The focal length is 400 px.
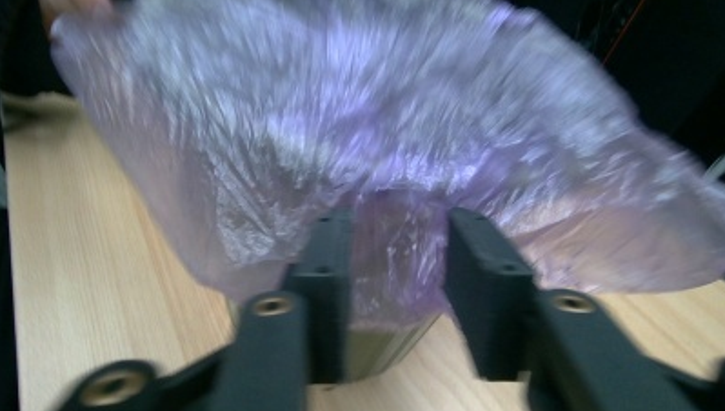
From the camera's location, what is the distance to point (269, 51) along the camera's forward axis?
18.4 cm

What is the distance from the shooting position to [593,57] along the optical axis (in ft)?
5.955

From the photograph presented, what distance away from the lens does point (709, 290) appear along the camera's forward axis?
41.1cm

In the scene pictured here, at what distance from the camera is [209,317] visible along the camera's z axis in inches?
10.92

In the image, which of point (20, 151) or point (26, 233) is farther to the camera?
point (20, 151)

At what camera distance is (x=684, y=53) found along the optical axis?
1451mm

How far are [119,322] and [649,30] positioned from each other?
6.851 feet

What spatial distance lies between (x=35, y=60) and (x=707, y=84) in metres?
1.799

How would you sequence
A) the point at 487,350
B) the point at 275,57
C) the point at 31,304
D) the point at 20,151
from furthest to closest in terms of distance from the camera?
1. the point at 20,151
2. the point at 31,304
3. the point at 275,57
4. the point at 487,350

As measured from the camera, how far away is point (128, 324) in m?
0.262

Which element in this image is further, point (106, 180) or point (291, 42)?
point (106, 180)

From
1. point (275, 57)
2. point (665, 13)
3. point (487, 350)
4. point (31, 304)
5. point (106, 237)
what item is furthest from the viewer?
point (665, 13)

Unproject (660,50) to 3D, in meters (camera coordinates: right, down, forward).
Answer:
(1.186, -0.619, 1.560)

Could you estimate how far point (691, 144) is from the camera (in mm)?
1582

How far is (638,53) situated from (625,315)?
1.768 metres

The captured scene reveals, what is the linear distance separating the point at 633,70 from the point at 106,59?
205.0 centimetres

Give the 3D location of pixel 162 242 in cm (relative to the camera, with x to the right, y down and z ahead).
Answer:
(-16.0, 3.0, 31.6)

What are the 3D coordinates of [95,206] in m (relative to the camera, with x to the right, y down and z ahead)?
(-0.222, 0.001, 0.328)

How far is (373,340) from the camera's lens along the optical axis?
0.235 m

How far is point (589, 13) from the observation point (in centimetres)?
166.3

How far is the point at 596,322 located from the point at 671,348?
1.252ft

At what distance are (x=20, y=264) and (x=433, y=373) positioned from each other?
30.2cm

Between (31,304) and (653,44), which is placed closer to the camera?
(31,304)
